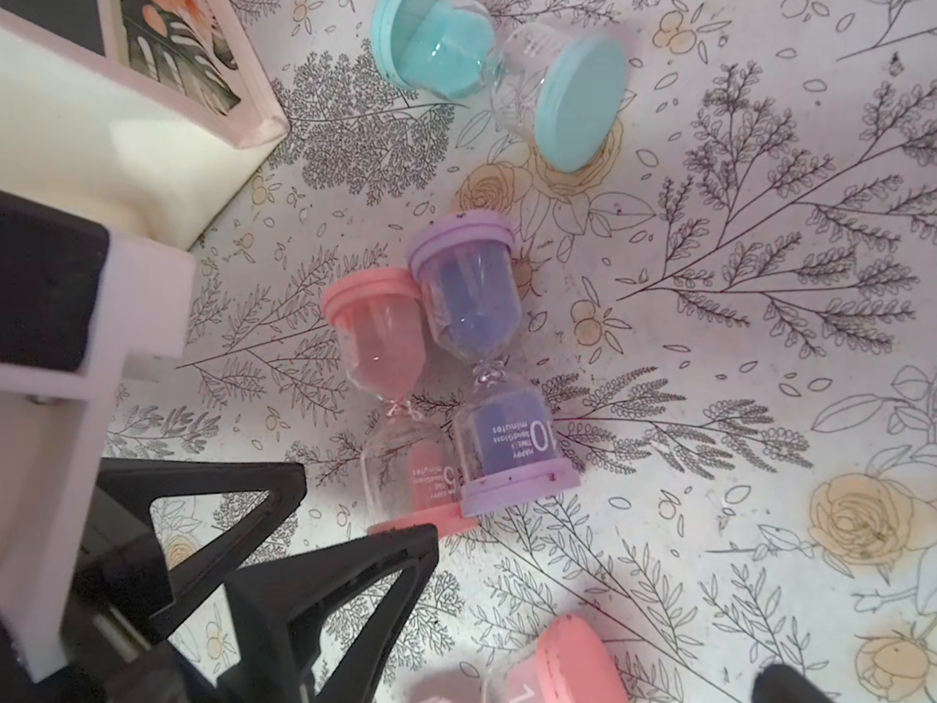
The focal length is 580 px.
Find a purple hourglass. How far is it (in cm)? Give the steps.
Pixel: (514, 465)
Endpoints: (447, 216), (523, 502)
Apparent size = √((523 − 447)² + (502 − 216)²) = 296 px
Real size ≈ 9.9 cm
Distance = focal length × real size ÷ apparent size = 580 × 9.9 ÷ 296 = 19.4 cm
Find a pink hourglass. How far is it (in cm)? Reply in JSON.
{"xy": [371, 305], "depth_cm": 23.3}
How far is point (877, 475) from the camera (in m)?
0.178
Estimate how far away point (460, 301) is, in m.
0.215
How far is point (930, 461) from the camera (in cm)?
17.3
